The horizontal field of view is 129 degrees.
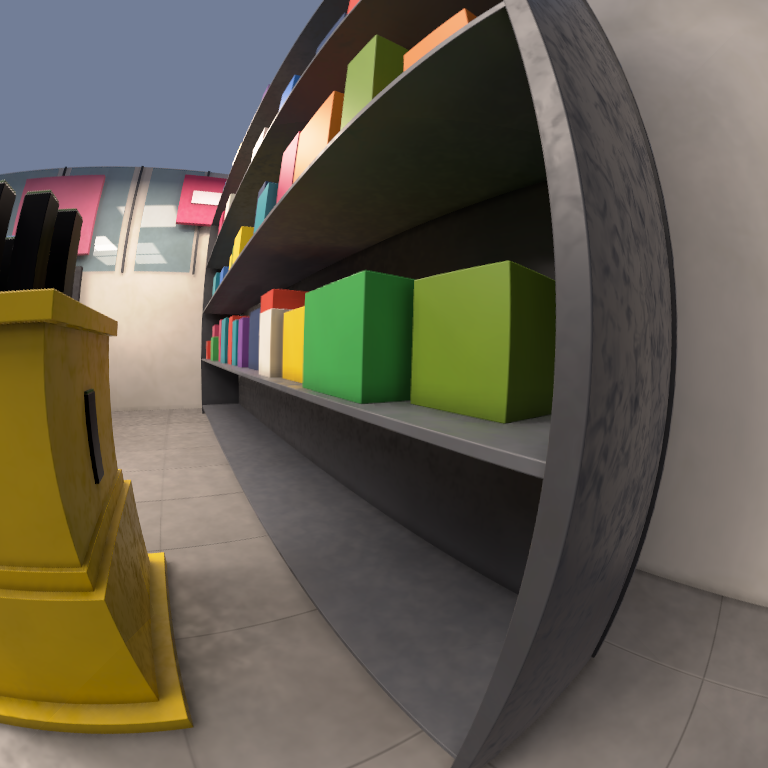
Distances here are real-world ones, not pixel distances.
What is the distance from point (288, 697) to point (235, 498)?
3.566ft

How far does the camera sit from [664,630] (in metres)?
0.507

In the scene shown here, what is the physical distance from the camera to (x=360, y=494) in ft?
4.372

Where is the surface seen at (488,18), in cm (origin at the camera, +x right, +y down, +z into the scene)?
(12.3, -43.1, 21.8)

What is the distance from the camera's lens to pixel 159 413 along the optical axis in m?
3.182

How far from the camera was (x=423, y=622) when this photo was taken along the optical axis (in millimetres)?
625

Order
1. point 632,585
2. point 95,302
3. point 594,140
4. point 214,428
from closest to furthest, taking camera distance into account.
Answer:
point 594,140 < point 632,585 < point 214,428 < point 95,302

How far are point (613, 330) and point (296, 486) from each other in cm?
139.9

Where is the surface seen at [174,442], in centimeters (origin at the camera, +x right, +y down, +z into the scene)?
(-157.4, 43.9, 219.5)

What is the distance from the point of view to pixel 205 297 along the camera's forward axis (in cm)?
324.6

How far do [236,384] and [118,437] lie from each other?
1.559 meters

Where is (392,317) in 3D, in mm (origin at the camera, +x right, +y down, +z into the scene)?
(13, -104, 524)

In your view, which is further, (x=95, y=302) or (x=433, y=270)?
(x=95, y=302)

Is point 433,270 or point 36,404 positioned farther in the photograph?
point 433,270

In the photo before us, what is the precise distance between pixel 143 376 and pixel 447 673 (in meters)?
4.052

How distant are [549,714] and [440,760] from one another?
23.9cm

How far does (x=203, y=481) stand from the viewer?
1.566 meters

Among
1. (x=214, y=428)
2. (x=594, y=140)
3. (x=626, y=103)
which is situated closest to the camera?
(x=594, y=140)

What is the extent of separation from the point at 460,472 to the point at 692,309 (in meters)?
0.864

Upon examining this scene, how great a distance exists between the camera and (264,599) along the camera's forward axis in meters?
0.775

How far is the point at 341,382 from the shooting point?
55.7cm

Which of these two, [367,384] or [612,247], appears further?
[367,384]

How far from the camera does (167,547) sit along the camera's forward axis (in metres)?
0.930
